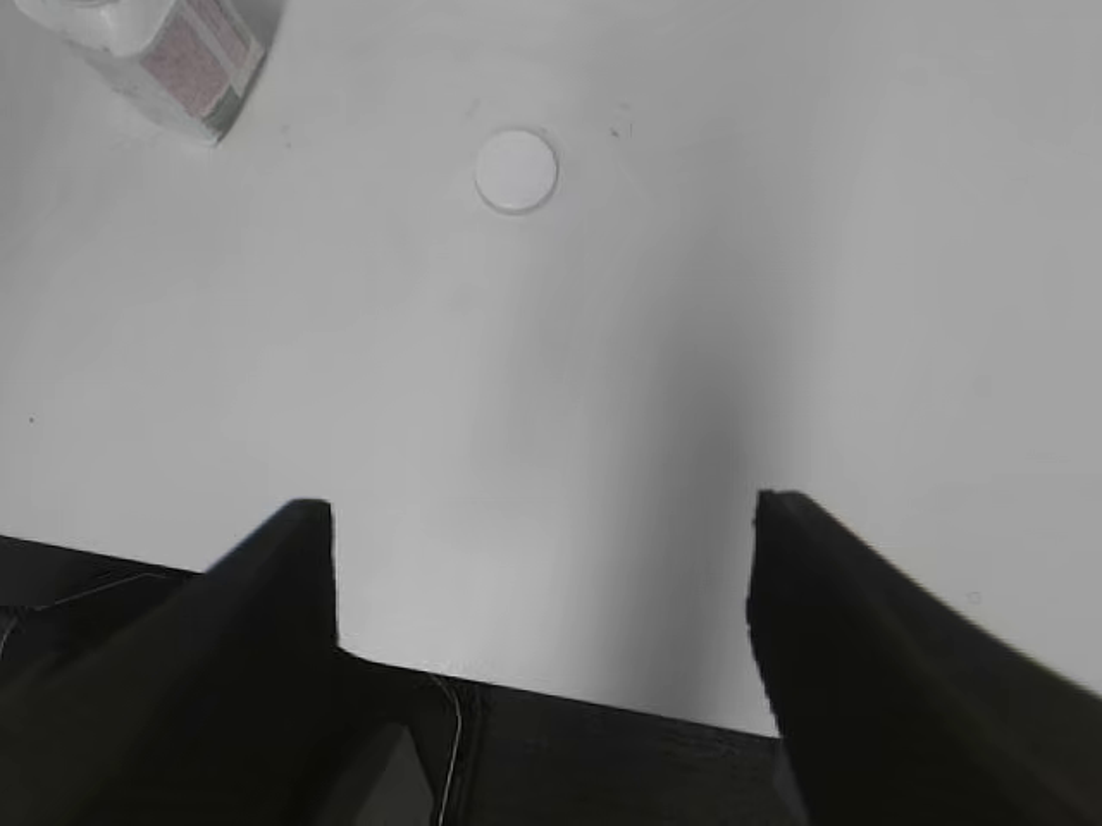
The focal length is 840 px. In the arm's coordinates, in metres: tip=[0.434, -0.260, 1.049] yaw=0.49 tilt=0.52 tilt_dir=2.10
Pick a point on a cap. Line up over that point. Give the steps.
Cap: pixel (515, 172)
Where the gripper would land: (549, 493)
Offset right in the image ≈ -0.017 m
Offset up in the image ≈ 0.152 m
Image right, in the arm's axes = (cos(yaw), sin(yaw)) = (cos(0.49), sin(0.49)) = (0.882, 0.471)
Image up, in the arm's axes = (-sin(yaw), cos(yaw)) = (-0.471, 0.882)
Move = offset right * image right + offset up * image up = -0.017 * (0.882, 0.471) + 0.152 * (-0.471, 0.882) = (-0.087, 0.126) m
Target = tip + move = (0.434, -0.260) + (-0.087, 0.126) = (0.347, -0.134) m
Length of the move = sqrt((-0.087)^2 + 0.126^2) = 0.153 m
Lined up before moving (within 0.02 m)? 0.153 >= 0.02, so no
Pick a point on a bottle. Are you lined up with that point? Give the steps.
Bottle: pixel (173, 61)
Where the gripper would land: (549, 493)
Offset right in the image ≈ -0.148 m
Offset up in the image ≈ 0.172 m
Image right, in the arm's axes = (cos(yaw), sin(yaw)) = (cos(0.49), sin(0.49)) = (0.882, 0.471)
Image up, in the arm's axes = (-sin(yaw), cos(yaw)) = (-0.471, 0.882)
Move = offset right * image right + offset up * image up = -0.148 * (0.882, 0.471) + 0.172 * (-0.471, 0.882) = (-0.212, 0.082) m
Target = tip + move = (0.434, -0.260) + (-0.212, 0.082) = (0.222, -0.178) m
Length of the move = sqrt((-0.212)^2 + 0.082^2) = 0.227 m
Lined up (within 0.02 m)? 0.227 >= 0.02, so no
